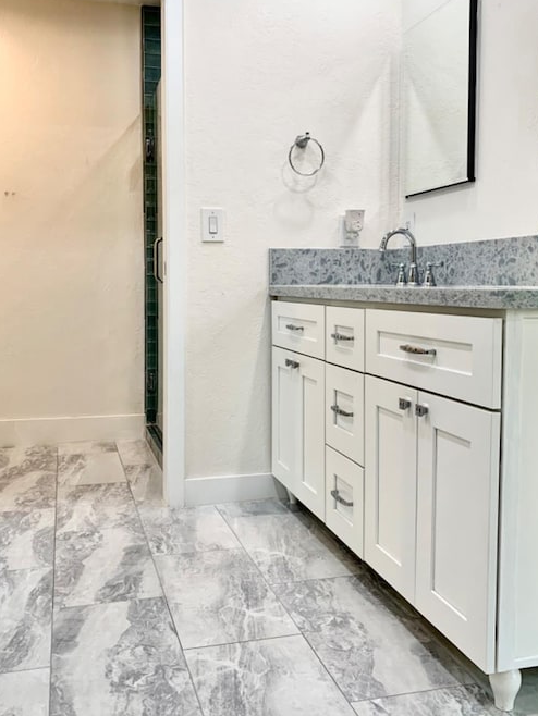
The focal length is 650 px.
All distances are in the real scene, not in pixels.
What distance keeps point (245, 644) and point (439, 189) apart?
167 cm

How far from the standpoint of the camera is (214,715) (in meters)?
1.28

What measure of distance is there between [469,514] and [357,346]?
612mm

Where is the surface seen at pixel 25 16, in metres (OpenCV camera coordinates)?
(-1.31, -1.84, 3.33)

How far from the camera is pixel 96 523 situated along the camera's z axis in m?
2.30

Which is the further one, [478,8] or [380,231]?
[380,231]

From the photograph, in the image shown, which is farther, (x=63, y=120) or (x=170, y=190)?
(x=63, y=120)

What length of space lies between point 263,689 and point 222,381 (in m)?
1.33

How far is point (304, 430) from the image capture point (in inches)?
88.1

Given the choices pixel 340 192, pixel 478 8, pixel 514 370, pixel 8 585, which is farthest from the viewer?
pixel 340 192

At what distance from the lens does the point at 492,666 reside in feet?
4.18

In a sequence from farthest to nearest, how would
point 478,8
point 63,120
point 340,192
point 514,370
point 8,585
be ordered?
point 63,120 > point 340,192 > point 478,8 > point 8,585 > point 514,370

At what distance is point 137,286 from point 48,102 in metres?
1.11

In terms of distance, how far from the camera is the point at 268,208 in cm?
252

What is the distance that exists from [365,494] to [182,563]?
0.62 metres

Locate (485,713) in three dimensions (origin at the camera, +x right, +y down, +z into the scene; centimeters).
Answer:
(42, 69, 131)

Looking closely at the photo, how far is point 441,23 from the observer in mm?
2305

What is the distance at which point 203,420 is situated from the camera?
2530 millimetres

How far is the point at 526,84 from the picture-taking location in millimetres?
1915

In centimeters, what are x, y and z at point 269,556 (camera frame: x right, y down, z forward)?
(0, 61, 204)

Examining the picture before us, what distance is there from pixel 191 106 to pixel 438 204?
1.00m

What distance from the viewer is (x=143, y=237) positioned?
3618mm

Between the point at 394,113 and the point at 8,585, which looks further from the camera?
the point at 394,113
